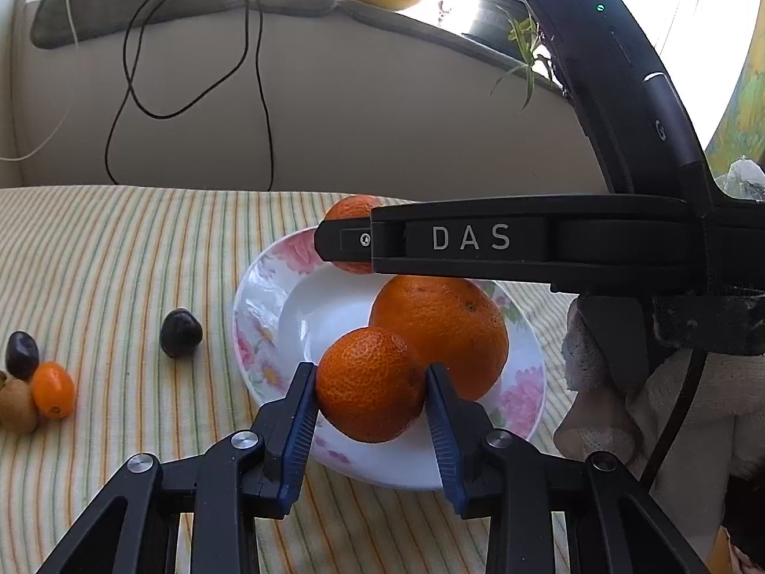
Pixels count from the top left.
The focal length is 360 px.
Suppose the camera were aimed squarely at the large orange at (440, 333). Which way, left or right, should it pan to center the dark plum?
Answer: left
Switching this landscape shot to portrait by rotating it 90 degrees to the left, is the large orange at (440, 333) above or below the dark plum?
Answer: above
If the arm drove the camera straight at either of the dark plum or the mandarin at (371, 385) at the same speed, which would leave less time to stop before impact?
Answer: the mandarin
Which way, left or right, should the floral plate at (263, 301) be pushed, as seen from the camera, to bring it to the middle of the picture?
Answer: right
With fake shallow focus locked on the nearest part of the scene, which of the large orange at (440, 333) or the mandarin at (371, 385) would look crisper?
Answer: the mandarin
